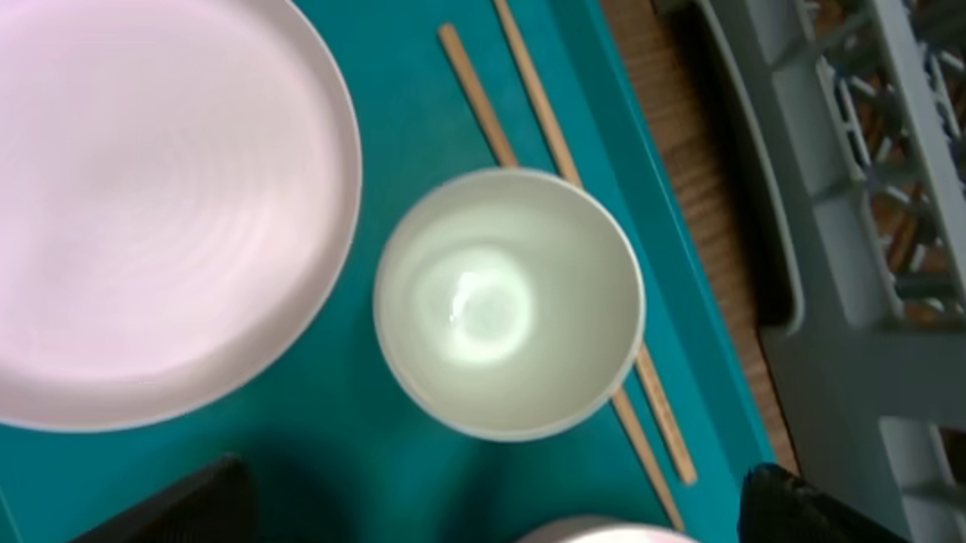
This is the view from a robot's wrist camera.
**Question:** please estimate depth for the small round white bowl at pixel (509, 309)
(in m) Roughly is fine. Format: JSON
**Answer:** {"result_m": 0.20}

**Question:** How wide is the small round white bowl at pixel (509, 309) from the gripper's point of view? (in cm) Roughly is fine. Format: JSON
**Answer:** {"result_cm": 8}

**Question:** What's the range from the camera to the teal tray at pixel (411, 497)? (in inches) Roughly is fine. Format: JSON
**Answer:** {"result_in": 10}

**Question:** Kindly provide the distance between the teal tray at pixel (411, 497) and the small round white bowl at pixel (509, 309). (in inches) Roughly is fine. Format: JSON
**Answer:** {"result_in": 4}

